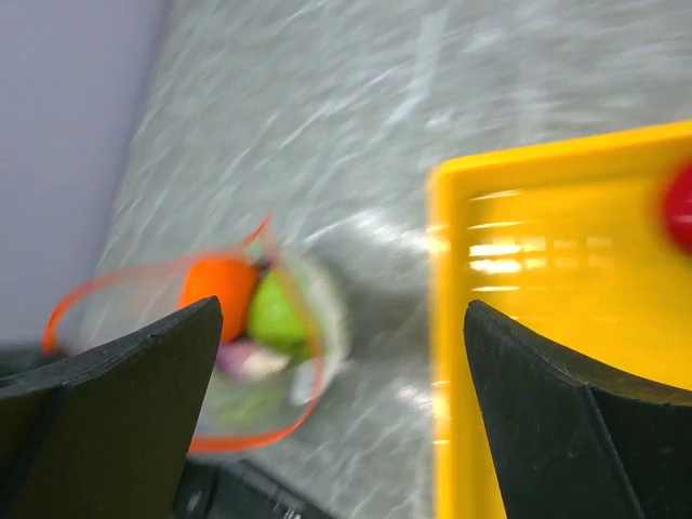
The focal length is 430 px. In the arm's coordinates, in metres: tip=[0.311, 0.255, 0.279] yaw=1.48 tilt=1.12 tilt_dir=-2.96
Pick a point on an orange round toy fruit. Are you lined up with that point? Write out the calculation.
Orange round toy fruit: pixel (229, 278)
Spot straight below the gripper: (497, 322)
Offset right in the picture ~ -0.171 m
Offset up in the picture ~ 0.034 m
Picture right, in the arm's axes = (cos(yaw), sin(yaw)) = (cos(1.48), sin(1.48)) = (0.091, 0.996)
Picture up, in the arm's axes = (-sin(yaw), cos(yaw)) = (-0.996, 0.091)
Move = offset right * picture right + offset up * picture up = -0.171 * (0.091, 0.996) + 0.034 * (-0.996, 0.091) = (-0.049, -0.167) m
Goal = tip + move = (0.311, 0.255) + (-0.049, -0.167) = (0.262, 0.088) m
Length of the move = sqrt((-0.049)**2 + (-0.167)**2) = 0.174 m
Lined up (within 0.02 m)? 0.174 >= 0.02, so no
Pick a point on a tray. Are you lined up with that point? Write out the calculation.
Tray: pixel (546, 231)
Spot straight below the gripper: (497, 322)
Offset right in the picture ~ 0.046 m
Offset up in the picture ~ 0.078 m
Picture right, in the arm's axes = (cos(yaw), sin(yaw)) = (cos(1.48), sin(1.48)) = (0.091, 0.996)
Picture up, in the arm's axes = (-sin(yaw), cos(yaw)) = (-0.996, 0.091)
Move = offset right * picture right + offset up * picture up = 0.046 * (0.091, 0.996) + 0.078 * (-0.996, 0.091) = (-0.074, 0.053) m
Goal = tip + move = (0.311, 0.255) + (-0.074, 0.053) = (0.237, 0.308) m
Length of the move = sqrt((-0.074)**2 + 0.053**2) = 0.091 m
Lined up (within 0.02 m)? 0.091 >= 0.02, so no
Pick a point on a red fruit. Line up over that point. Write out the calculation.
Red fruit: pixel (676, 224)
Spot straight below the gripper: (497, 322)
Offset right in the picture ~ 0.133 m
Offset up in the picture ~ 0.064 m
Picture right, in the arm's axes = (cos(yaw), sin(yaw)) = (cos(1.48), sin(1.48)) = (0.091, 0.996)
Picture up, in the arm's axes = (-sin(yaw), cos(yaw)) = (-0.996, 0.091)
Move = offset right * picture right + offset up * picture up = 0.133 * (0.091, 0.996) + 0.064 * (-0.996, 0.091) = (-0.052, 0.138) m
Goal = tip + move = (0.311, 0.255) + (-0.052, 0.138) = (0.259, 0.393) m
Length of the move = sqrt((-0.052)**2 + 0.138**2) = 0.147 m
Already lined up (within 0.02 m)? 0.147 >= 0.02, so no
